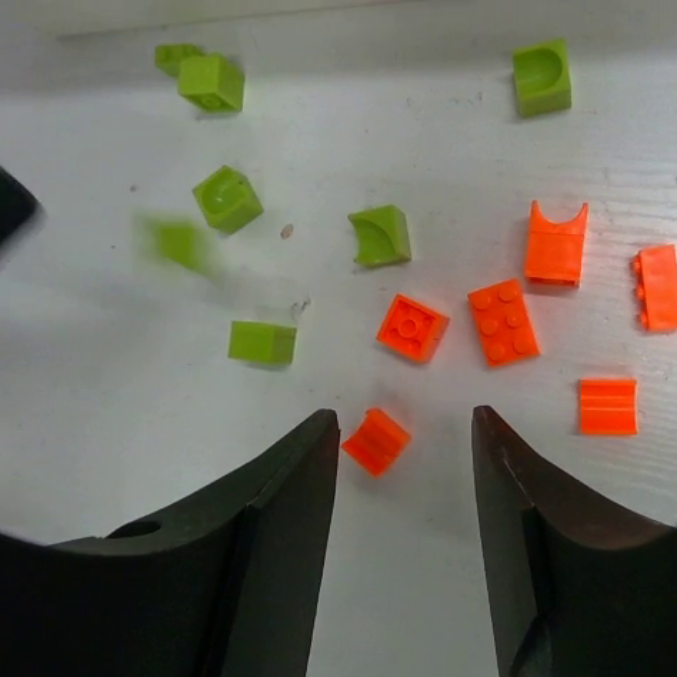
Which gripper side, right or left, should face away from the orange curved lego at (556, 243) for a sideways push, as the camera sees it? left
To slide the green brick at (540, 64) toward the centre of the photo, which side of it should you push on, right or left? right
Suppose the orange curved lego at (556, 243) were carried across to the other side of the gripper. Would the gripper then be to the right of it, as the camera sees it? yes
